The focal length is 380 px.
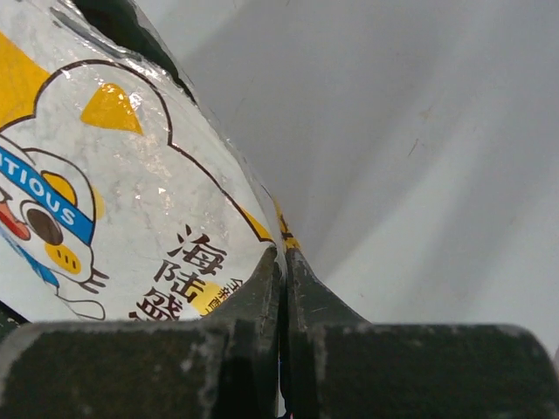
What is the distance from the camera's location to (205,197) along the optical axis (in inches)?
5.97

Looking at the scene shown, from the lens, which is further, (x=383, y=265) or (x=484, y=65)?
(x=484, y=65)

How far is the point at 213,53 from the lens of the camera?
0.455 metres

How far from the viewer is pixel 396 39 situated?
0.475 metres

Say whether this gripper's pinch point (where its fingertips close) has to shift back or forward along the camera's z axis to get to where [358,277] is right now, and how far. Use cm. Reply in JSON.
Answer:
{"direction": "forward", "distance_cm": 25.5}

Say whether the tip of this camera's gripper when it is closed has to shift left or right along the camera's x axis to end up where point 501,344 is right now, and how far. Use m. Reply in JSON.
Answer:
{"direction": "right", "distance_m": 0.018}

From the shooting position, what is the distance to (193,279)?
0.177 m

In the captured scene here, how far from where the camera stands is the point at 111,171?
0.159 m

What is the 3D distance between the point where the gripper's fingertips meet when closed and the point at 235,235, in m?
0.022

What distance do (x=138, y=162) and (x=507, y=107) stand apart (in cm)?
47.4

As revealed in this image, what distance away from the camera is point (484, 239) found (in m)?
0.421

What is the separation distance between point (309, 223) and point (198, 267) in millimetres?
253

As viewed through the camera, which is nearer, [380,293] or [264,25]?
[380,293]

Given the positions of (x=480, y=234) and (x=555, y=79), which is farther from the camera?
(x=555, y=79)

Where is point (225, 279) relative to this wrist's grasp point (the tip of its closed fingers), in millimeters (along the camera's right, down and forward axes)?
(-26, 14, 20)

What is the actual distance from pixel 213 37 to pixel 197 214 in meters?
0.373

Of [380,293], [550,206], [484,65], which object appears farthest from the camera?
[484,65]

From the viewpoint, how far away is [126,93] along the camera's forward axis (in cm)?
14.0

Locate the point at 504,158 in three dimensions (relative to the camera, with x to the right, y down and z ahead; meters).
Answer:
(0.271, -0.062, 0.446)

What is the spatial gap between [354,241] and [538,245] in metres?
0.216

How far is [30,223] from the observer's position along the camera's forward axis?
19.7 centimetres

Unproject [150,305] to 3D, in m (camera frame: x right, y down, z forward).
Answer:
(-0.069, 0.051, 0.201)

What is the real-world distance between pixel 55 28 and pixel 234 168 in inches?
3.25

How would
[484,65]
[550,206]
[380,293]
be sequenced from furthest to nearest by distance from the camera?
[484,65] > [550,206] > [380,293]

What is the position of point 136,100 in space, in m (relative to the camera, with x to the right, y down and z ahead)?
(-0.053, -0.040, 0.140)

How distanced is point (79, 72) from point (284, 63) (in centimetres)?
35.1

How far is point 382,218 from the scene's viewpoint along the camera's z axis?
16.55 inches
